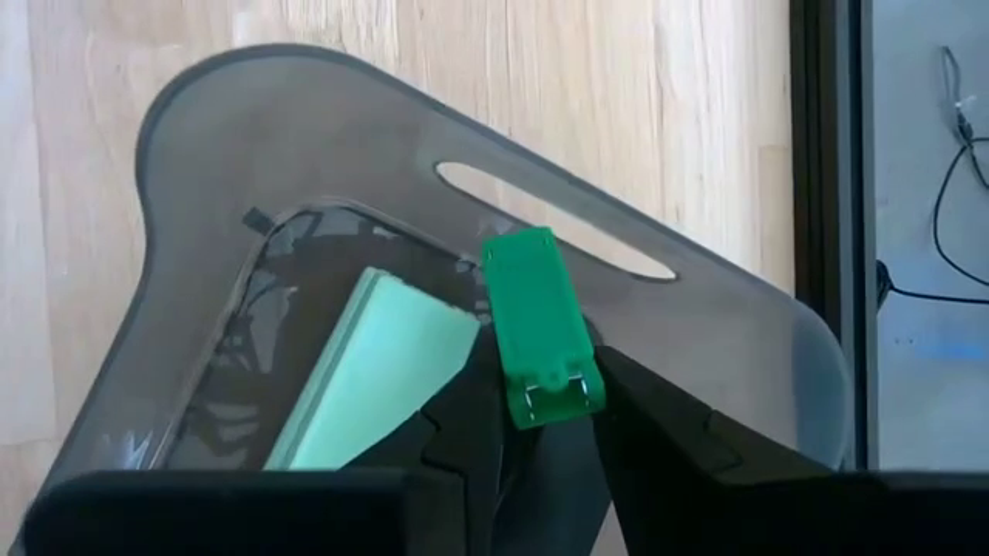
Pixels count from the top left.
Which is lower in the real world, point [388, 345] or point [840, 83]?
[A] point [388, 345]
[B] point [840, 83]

B

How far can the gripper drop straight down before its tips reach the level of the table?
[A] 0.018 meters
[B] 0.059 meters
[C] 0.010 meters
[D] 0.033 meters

B

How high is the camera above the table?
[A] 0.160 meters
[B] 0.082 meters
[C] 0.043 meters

A

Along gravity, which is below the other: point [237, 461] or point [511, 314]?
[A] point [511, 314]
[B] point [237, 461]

B

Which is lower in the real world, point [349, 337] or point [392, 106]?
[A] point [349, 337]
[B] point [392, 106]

A

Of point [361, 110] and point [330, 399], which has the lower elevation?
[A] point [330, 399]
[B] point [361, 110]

A

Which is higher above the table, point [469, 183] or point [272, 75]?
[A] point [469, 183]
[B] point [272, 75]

B

